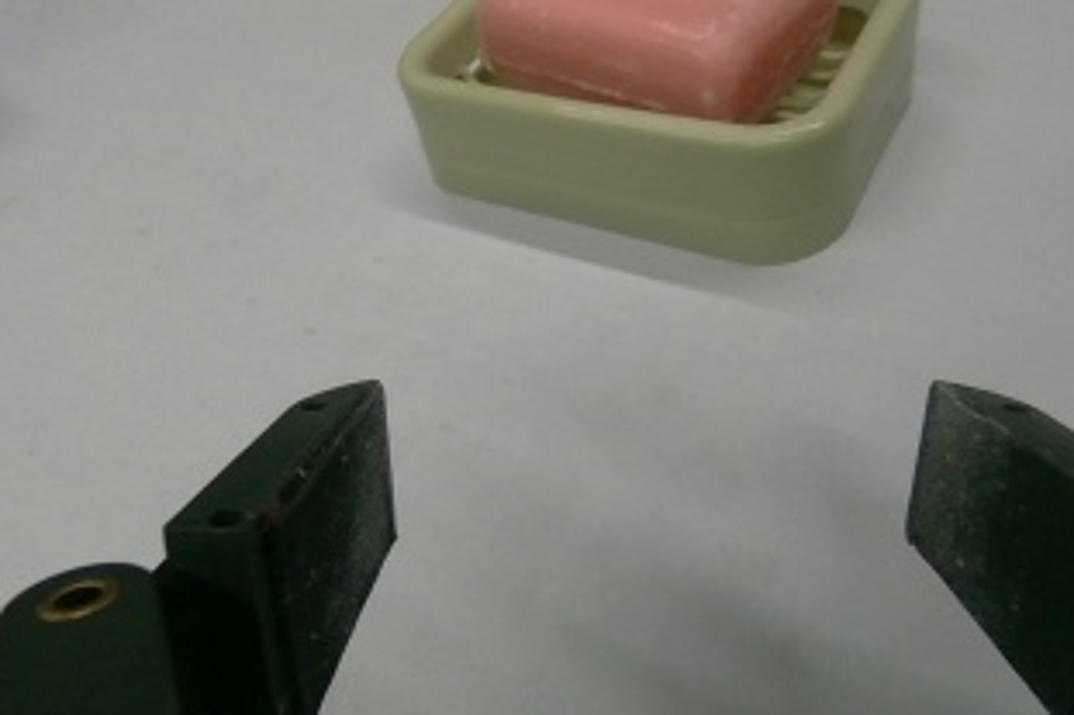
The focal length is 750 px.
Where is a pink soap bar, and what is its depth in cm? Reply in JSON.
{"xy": [688, 50], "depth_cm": 15.9}
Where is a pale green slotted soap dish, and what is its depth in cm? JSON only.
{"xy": [733, 191], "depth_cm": 16.2}
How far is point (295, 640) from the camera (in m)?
0.070
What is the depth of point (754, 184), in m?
0.160
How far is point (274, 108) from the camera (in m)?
0.261
